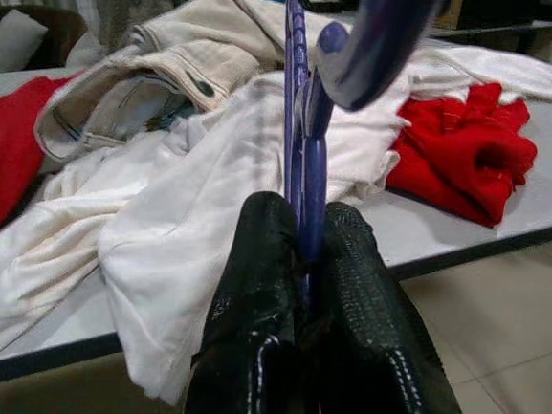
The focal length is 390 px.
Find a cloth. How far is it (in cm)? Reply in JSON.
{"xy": [465, 156], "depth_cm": 28.3}
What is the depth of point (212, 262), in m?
0.207
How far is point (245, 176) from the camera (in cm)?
25.9
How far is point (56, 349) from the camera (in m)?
0.199
